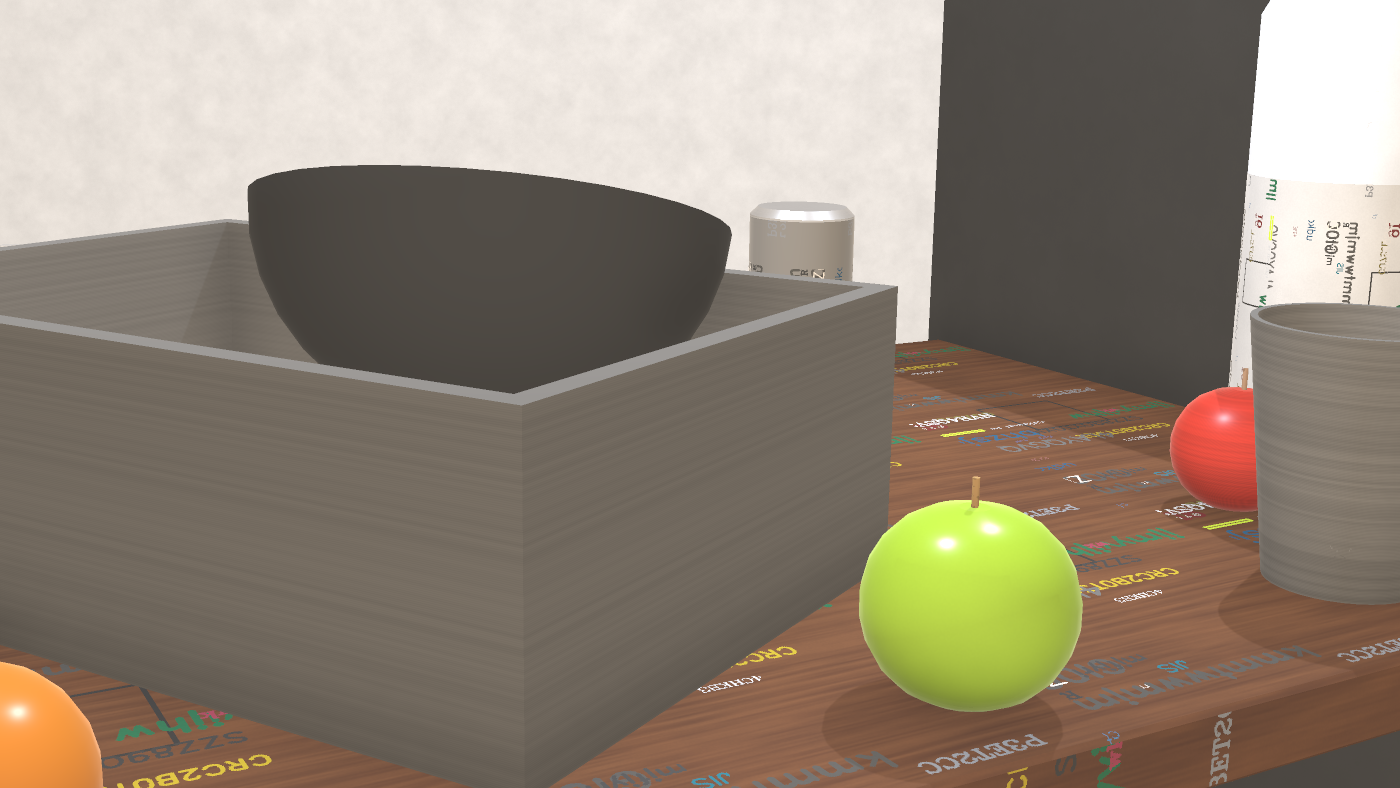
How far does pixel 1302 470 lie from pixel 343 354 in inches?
14.88

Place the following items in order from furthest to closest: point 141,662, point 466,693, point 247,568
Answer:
point 141,662, point 247,568, point 466,693

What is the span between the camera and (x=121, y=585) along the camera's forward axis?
1.834 feet

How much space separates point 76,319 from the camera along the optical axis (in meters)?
0.776

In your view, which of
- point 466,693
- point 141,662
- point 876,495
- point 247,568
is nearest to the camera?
point 466,693

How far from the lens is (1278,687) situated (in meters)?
0.580

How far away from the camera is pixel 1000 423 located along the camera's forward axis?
0.958m

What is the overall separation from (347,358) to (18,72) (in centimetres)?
286.2

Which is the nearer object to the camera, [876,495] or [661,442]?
[661,442]

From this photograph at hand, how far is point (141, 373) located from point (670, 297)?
0.186 m

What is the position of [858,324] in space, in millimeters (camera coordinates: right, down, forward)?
(62, -27, 649)

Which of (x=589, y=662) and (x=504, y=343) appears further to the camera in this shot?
(x=504, y=343)

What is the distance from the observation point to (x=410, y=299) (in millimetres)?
572

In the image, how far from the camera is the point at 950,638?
523 millimetres

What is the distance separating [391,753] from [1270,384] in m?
0.379

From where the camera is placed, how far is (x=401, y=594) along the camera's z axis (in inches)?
19.48

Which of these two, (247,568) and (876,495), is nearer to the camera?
(247,568)

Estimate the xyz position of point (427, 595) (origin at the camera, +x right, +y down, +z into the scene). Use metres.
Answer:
(-0.081, 0.060, 0.489)

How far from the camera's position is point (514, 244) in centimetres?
56.4

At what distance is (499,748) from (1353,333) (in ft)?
1.408

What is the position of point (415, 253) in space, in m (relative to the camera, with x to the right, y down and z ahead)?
(-0.097, -0.048, 0.564)

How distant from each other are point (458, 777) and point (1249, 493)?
0.430 m

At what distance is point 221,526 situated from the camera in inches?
20.82
